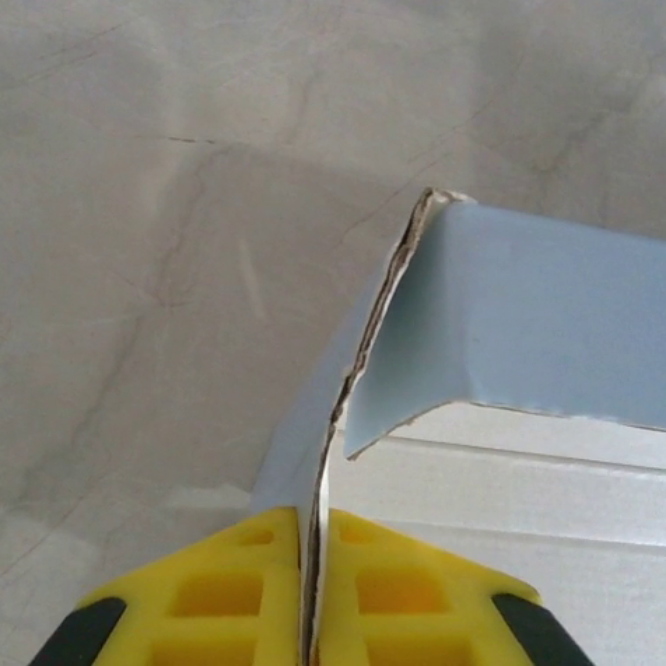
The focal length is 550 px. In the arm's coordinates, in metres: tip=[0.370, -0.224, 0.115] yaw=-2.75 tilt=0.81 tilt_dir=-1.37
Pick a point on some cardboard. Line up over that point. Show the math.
Cardboard: pixel (535, 316)
Where the gripper would land: (249, 531)
Error right in the image ≈ 0.022 m
Error up in the image ≈ 0.027 m
Image right, in the arm's axes = (cos(yaw), sin(yaw)) = (cos(-2.75), sin(-2.75)) = (-0.924, -0.382)
Image up, in the arm's axes = (-sin(yaw), cos(yaw)) = (0.382, -0.924)
Move = error right * image right + error up * image up = 0.022 * (-0.924, -0.382) + 0.027 * (0.382, -0.924) = (-0.010, -0.033) m
New position = tip + move = (0.370, -0.224) + (-0.010, -0.033) = (0.360, -0.257) m
Distance to move = sqrt((-0.010)^2 + (-0.033)^2) = 0.034 m
Already lined up (within 0.02 m)? 0.034 >= 0.02, so no
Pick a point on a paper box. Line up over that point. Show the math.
Paper box: pixel (550, 372)
Where the gripper would land: (249, 531)
Error right in the image ≈ 0.022 m
Error up in the image ≈ 0.020 m
Image right, in the arm's axes = (cos(yaw), sin(yaw)) = (cos(-2.75), sin(-2.75)) = (-0.924, -0.382)
Image up, in the arm's axes = (-sin(yaw), cos(yaw)) = (0.382, -0.924)
Move = error right * image right + error up * image up = 0.022 * (-0.924, -0.382) + 0.020 * (0.382, -0.924) = (-0.013, -0.027) m
New position = tip + move = (0.370, -0.224) + (-0.013, -0.027) = (0.357, -0.251) m
Distance to move = sqrt((-0.013)^2 + (-0.027)^2) = 0.030 m
Already lined up (within 0.02 m)? 0.030 >= 0.02, so no
